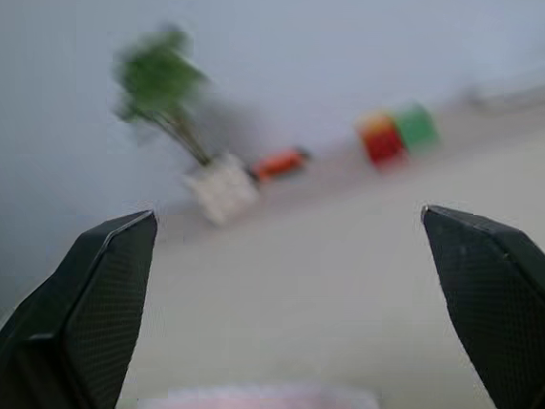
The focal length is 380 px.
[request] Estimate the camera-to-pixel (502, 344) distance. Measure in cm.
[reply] 7.2 centimetres.
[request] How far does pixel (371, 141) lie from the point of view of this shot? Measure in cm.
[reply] 46.6 centimetres.
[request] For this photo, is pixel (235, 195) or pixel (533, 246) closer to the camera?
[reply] Pixel (533, 246).
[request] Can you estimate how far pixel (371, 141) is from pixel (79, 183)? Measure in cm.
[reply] 65.8 centimetres.
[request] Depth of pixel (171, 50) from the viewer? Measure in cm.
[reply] 49.0 centimetres.
